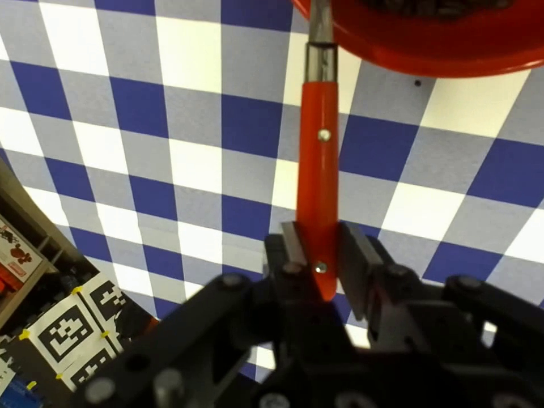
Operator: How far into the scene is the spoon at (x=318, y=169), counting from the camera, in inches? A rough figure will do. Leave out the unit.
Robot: 6
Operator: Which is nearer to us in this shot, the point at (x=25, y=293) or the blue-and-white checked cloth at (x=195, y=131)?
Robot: blue-and-white checked cloth at (x=195, y=131)
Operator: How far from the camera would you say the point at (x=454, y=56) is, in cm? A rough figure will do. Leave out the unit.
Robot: 17
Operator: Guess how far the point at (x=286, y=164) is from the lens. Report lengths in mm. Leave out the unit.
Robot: 292
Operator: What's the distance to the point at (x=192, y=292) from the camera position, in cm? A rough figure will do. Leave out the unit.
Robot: 43
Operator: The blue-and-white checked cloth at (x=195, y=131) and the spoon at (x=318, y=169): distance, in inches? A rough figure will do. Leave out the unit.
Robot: 6
